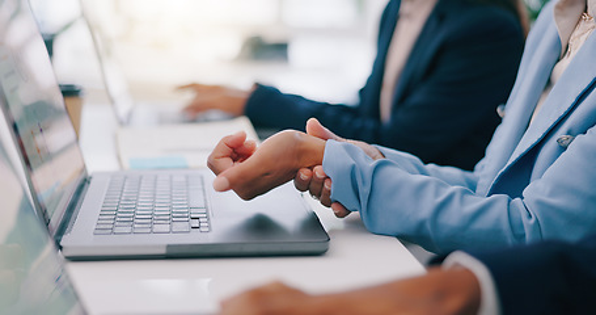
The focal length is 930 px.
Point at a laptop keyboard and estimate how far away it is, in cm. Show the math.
Position in the image: (153, 205)
Endpoints: (101, 209), (204, 202)
Apparent size = √((204 - 101)² + (209 - 202)²) = 103 px
Physical size ≈ 10.5 cm
Depth = focal length · physical size / apparent size = 930 · 10.5 / 103 = 94.8 cm
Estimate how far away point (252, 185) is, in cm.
94.6
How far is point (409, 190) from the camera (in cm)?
94.5
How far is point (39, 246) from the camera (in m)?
0.79
